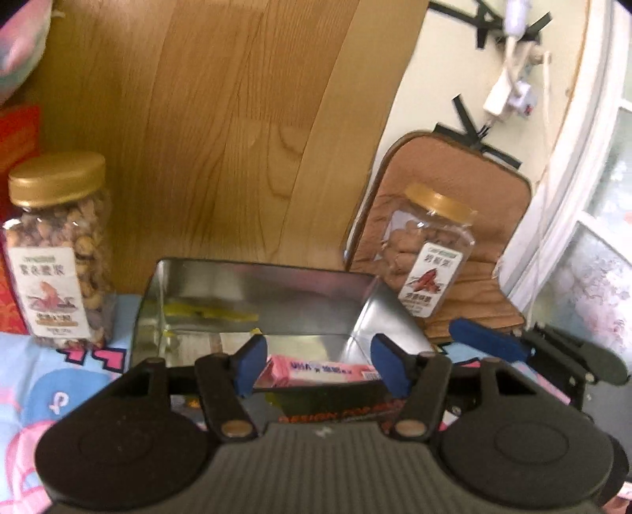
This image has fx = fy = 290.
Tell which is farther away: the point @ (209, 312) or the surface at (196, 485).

point @ (209, 312)

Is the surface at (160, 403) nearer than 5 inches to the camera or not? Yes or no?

yes

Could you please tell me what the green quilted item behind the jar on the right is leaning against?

The quilted item behind the jar on the right is actually brown, not green, and it appears to be leaning against the wall.

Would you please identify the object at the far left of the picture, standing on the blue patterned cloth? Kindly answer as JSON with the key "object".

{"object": "clear jar of nuts with a gold lid"}

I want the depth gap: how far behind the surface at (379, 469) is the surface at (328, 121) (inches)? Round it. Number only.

10

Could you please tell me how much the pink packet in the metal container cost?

I'm sorry, but the photo doesn't show what the pink packet cost.

